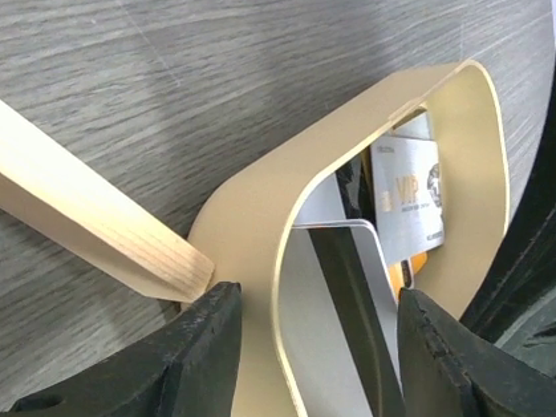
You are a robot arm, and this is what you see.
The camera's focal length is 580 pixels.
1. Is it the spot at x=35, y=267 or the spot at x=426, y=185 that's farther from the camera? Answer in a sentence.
The spot at x=426, y=185 is further away.
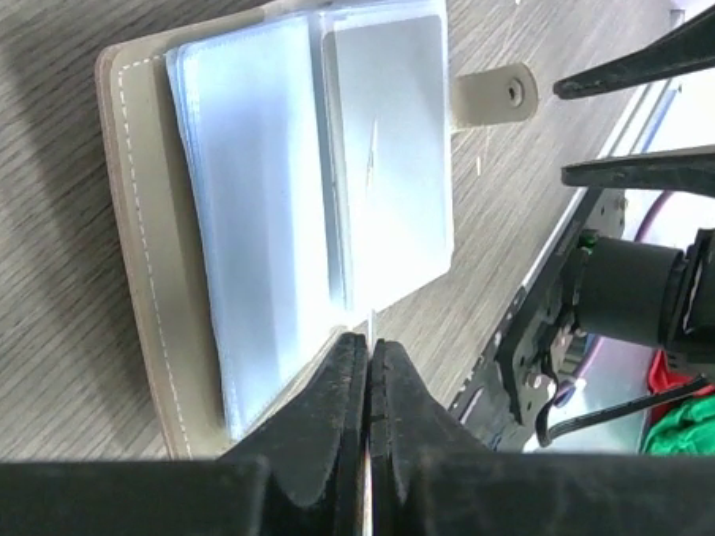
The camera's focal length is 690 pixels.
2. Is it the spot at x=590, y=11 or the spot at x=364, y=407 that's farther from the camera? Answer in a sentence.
The spot at x=590, y=11 is further away.
